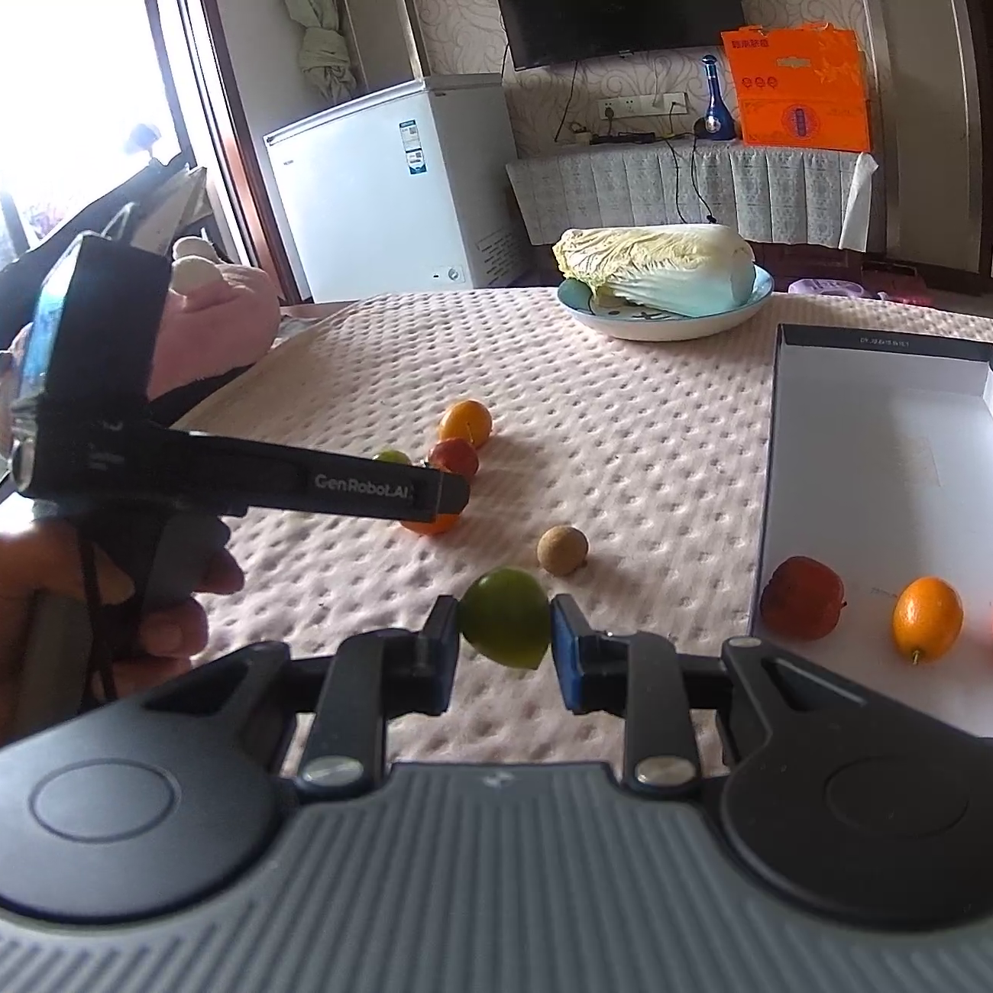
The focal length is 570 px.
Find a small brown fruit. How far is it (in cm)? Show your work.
Pixel: (563, 551)
Edges: (536, 551), (588, 551)
Apparent size = 588 - 536 = 52 px
Actual size ≈ 2.4 cm
Distance = focal length · actual size / apparent size = 570 · 2.4 / 52 = 26.3 cm
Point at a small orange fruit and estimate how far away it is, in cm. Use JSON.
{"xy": [928, 617], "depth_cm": 16.2}
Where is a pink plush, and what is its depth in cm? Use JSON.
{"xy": [218, 321], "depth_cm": 54.6}
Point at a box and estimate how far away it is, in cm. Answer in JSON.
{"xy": [882, 367], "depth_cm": 32.8}
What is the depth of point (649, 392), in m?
0.40
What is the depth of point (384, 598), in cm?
28.1
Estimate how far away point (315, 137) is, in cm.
175.8
